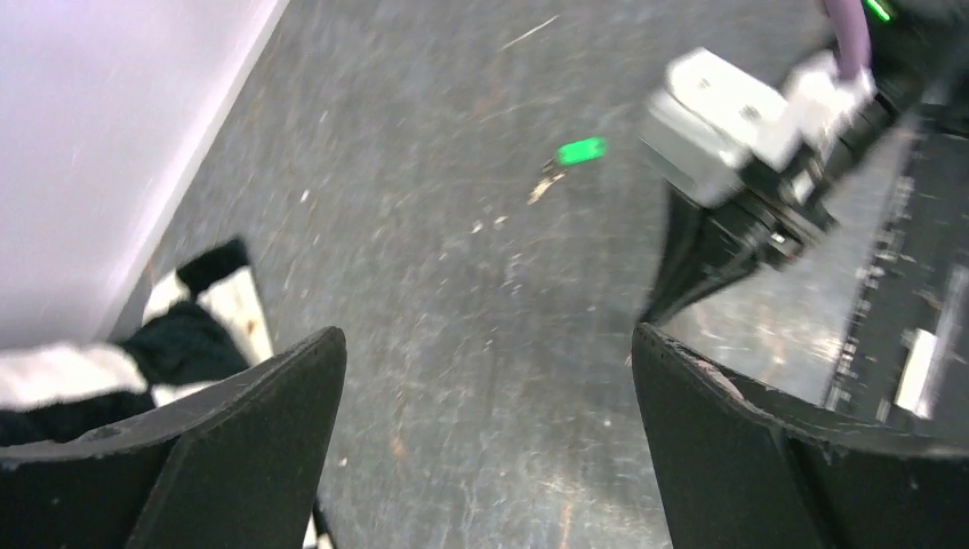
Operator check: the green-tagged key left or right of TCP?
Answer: right
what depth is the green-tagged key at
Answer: 506 millimetres
